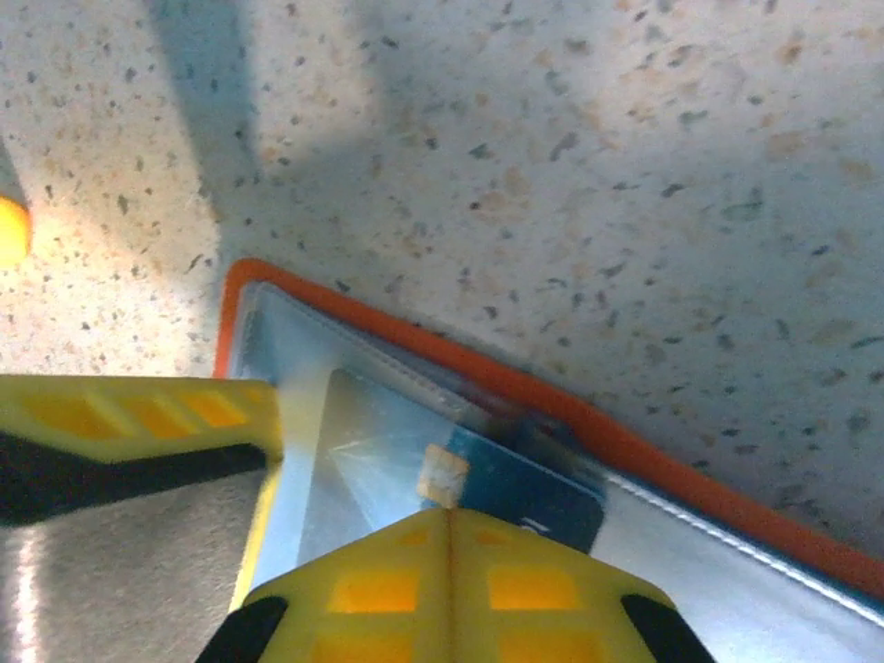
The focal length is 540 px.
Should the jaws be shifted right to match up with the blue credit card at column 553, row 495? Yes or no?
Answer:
Yes
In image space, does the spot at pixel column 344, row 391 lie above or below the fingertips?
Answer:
Above
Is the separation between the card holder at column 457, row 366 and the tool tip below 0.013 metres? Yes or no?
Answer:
No
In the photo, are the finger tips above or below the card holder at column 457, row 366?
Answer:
Below
